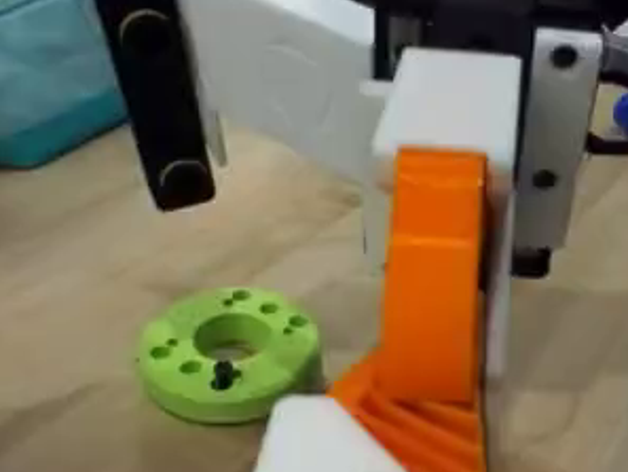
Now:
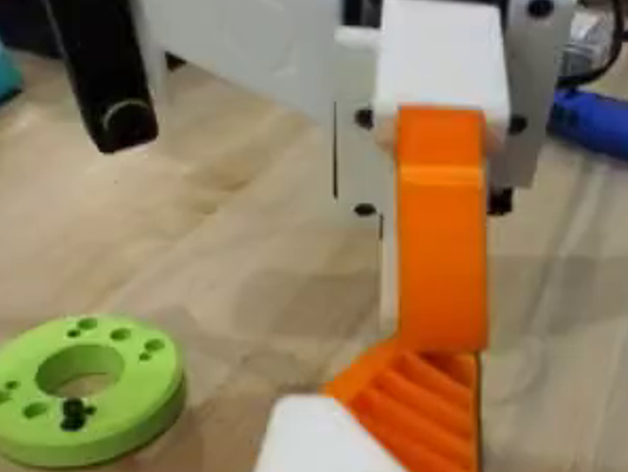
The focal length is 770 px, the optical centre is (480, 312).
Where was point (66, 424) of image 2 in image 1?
[215, 383]
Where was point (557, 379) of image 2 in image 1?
out of view
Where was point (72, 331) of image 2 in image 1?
[227, 300]
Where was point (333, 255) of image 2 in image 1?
hidden
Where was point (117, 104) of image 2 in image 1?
moved
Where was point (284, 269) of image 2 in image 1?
hidden
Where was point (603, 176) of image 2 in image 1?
out of view
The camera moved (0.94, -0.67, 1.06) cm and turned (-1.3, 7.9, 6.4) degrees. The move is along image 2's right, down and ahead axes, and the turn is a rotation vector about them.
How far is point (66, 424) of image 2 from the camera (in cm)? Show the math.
In image 1: (215, 383)
Lens distortion: small
Without the rotation = (215, 383) rotated by (1.3, -7.9, -6.4) degrees = (100, 406)
Parallax in x = 100 - 66 = 34 px
Pixels from centre = 100 - 480 = -380 px
Depth = (focal length × move right - pixels from centre × move ahead) / parallax = (770 × 0.94 - (-380) × 1.06) / 34 = (723.8 - (-402.8)) / 34 = 1126.6 / 34 = 33.1 cm
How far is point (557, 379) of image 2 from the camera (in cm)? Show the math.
In image 1: out of view, so can't triangulate
Depth ≈ 42.8 cm
